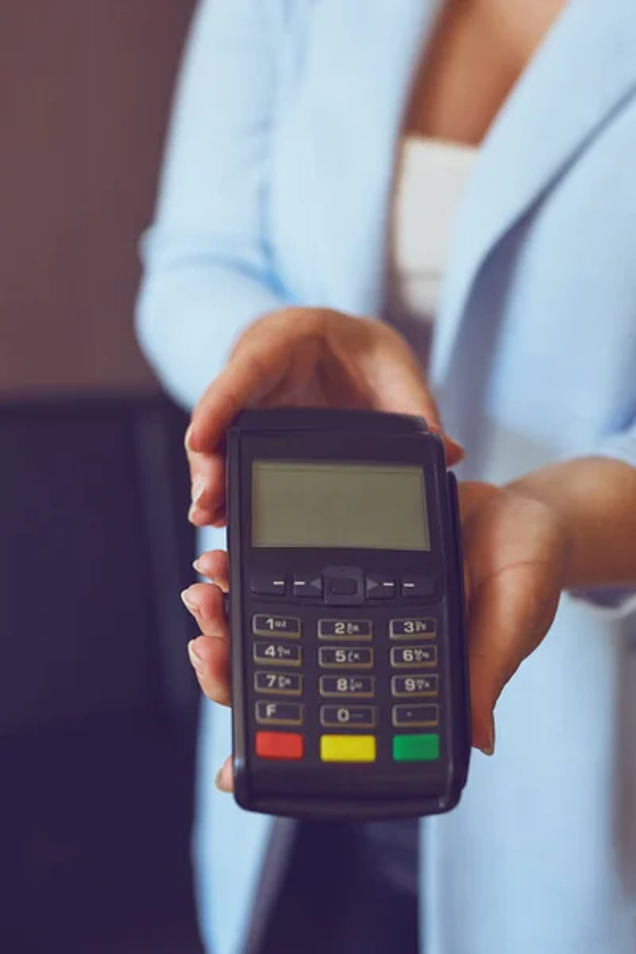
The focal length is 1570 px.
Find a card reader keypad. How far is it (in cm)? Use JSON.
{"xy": [347, 668], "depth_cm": 57.5}
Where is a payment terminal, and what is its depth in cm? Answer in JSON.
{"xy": [345, 616], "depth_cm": 58.3}
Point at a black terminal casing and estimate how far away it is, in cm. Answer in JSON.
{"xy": [447, 609], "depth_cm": 58.3}
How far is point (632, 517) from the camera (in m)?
0.651
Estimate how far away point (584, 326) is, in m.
0.686
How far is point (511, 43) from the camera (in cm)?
73.6
